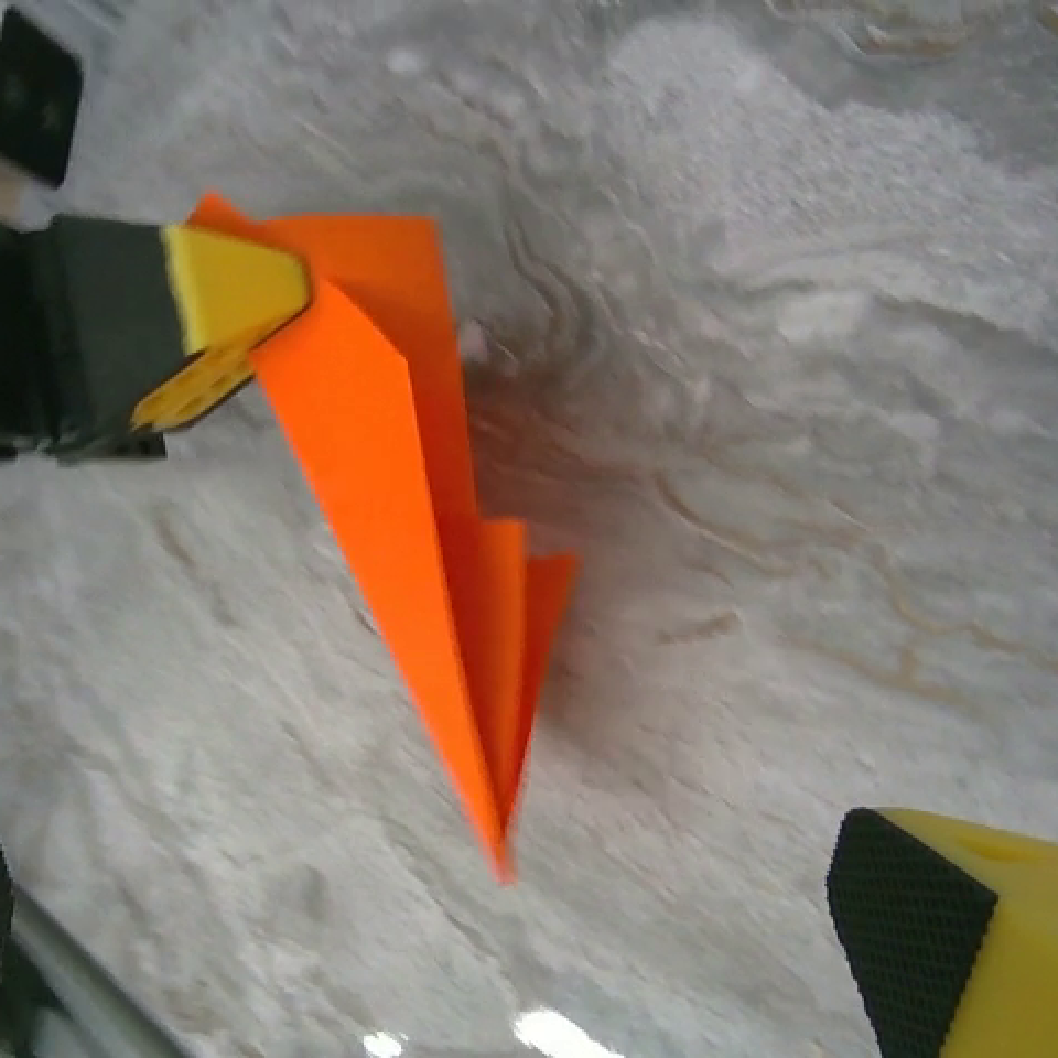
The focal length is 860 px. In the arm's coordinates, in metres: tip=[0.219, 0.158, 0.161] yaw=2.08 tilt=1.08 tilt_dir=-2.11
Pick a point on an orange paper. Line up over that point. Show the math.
Orange paper: at (360, 375)
Where the gripper would land: (879, 879)
Gap right in the image ≈ -0.072 m
Gap up in the image ≈ 0.126 m
Image right, in the arm's axes = (cos(yaw), sin(yaw)) = (cos(2.08), sin(2.08)) = (-0.487, 0.873)
Image up, in the arm's axes = (-sin(yaw), cos(yaw)) = (-0.873, -0.487)
Move = gap right · image right + gap up · image up = -0.072 · (-0.487, 0.873) + 0.126 · (-0.873, -0.487) = (-0.075, -0.124) m
Goal = tip + move = (0.219, 0.158) + (-0.075, -0.124) = (0.144, 0.034) m
Length of the move = √((-0.075)² + (-0.124)²) = 0.145 m
Already lined up (within 0.02 m)? 0.145 ≥ 0.02, so no
